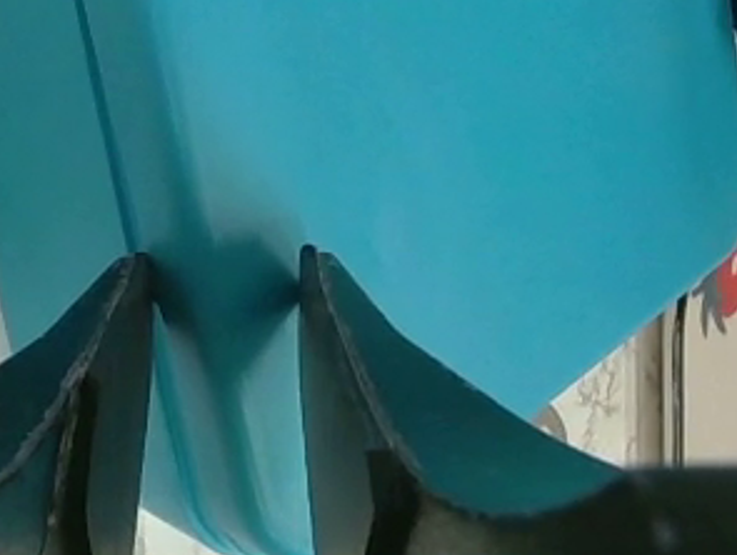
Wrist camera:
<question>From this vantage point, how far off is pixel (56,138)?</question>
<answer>about 0.151 meters</answer>
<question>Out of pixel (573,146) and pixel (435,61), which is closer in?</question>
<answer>pixel (435,61)</answer>
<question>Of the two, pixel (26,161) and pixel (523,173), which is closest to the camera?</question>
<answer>pixel (26,161)</answer>
